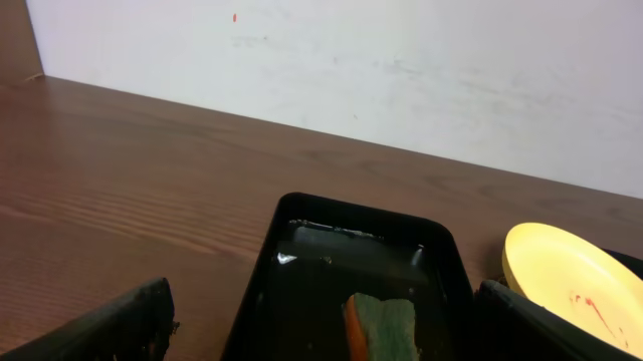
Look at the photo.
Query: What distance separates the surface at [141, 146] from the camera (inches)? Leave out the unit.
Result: 17.9
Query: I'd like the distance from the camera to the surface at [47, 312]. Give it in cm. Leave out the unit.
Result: 23.6
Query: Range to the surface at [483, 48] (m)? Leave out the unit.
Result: 0.522
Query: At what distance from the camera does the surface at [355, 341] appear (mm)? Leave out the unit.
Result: 245
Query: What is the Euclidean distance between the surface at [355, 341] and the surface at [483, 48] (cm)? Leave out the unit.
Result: 49.3
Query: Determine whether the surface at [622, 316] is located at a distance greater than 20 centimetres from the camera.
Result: Yes.
